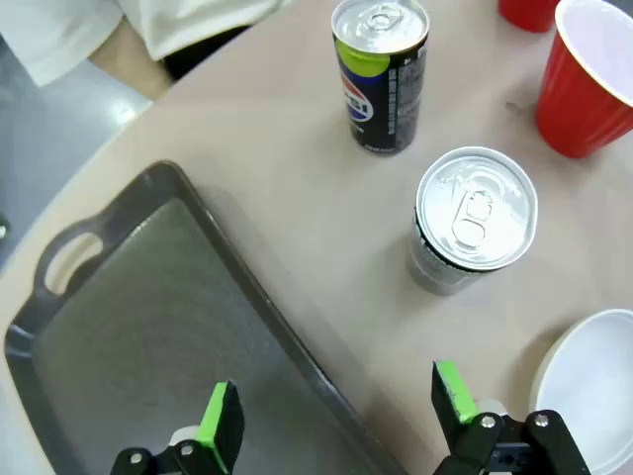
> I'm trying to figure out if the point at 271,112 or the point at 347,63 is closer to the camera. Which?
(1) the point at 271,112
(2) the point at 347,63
(2) the point at 347,63
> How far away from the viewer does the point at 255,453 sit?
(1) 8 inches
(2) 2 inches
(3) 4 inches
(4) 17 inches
(1) 8 inches
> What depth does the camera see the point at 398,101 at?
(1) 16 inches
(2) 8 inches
(2) 8 inches
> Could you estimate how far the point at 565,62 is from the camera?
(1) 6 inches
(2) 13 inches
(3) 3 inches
(1) 6 inches
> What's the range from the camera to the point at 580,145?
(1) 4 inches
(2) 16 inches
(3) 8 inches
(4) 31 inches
(3) 8 inches
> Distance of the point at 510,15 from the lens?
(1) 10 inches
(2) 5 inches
(1) 10 inches
